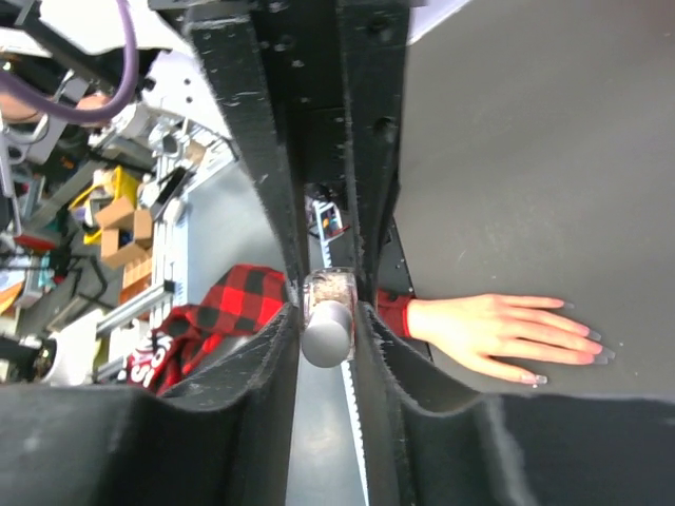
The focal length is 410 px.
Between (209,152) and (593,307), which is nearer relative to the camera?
(593,307)

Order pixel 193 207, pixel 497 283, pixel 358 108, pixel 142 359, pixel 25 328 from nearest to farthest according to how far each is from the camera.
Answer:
1. pixel 358 108
2. pixel 497 283
3. pixel 142 359
4. pixel 193 207
5. pixel 25 328

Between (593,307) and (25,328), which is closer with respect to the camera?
(593,307)

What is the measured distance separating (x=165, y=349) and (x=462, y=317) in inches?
20.86

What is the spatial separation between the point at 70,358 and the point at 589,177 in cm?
106.9

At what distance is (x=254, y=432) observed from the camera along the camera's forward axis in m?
0.072

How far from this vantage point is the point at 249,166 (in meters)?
0.151

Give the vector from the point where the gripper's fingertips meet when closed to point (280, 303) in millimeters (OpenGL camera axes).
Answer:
(-81, -49, -461)

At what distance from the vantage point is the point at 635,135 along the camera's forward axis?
0.446 metres

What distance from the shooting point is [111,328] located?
942 mm

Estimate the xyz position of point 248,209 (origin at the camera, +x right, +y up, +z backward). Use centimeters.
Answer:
(-17.3, 9.2, -80.2)

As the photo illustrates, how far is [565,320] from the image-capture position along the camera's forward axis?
16.59 inches

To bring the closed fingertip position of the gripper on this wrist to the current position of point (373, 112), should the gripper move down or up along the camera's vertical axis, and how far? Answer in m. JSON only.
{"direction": "up", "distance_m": 0.070}

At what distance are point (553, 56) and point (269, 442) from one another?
611 millimetres

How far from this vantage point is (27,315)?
3.285 m

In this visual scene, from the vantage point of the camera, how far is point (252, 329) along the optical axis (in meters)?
0.636

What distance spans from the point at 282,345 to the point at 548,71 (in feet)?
1.884

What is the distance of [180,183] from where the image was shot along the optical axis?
3.180 feet

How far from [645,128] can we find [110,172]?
2.853m

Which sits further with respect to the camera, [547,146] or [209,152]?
[209,152]

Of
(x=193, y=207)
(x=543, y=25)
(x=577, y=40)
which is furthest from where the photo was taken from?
(x=193, y=207)

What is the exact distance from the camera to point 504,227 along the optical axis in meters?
0.501

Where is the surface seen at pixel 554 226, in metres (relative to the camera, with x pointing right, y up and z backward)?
(0.247, 0.035, -0.467)

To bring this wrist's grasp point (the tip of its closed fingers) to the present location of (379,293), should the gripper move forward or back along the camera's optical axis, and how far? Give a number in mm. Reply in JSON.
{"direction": "forward", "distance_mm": 373}

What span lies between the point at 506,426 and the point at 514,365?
0.461 m

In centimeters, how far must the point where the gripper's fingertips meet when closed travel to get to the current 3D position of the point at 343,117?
8.1

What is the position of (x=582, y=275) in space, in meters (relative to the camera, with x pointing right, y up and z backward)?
(0.260, -0.020, -0.435)
